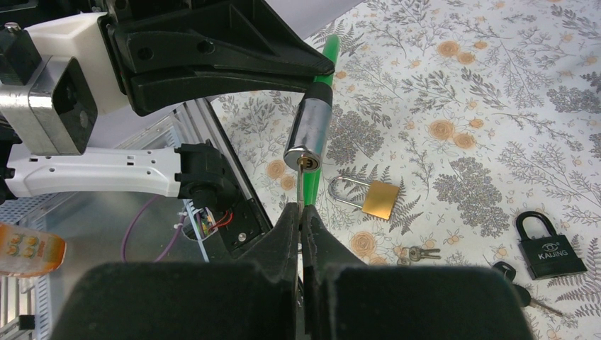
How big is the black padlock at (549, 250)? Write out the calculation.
True span ≈ 8.7 cm
Edges: (534, 211), (559, 276)
Span in pixels = sqrt((559 - 534)^2 + (276 - 211)^2) = 70 px
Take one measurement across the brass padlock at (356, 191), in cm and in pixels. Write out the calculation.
True span ≈ 11.6 cm
Edges: (329, 183), (394, 203)
Span in pixels = sqrt((394 - 329)^2 + (203 - 183)^2) = 68 px
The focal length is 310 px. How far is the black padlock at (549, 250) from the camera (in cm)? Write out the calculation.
Distance from the camera = focal length * true span / span in pixels = 310 * 8.7 / 70 = 38.5 cm
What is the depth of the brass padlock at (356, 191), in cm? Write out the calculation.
Distance from the camera = focal length * true span / span in pixels = 310 * 11.6 / 68 = 52.9 cm
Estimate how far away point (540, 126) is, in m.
0.478
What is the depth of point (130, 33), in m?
0.159
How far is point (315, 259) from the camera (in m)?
0.082
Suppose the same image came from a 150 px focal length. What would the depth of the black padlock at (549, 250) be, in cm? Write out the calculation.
Distance from the camera = focal length * true span / span in pixels = 150 * 8.7 / 70 = 18.6 cm
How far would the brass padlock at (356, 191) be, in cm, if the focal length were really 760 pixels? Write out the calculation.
Distance from the camera = focal length * true span / span in pixels = 760 * 11.6 / 68 = 129.6 cm
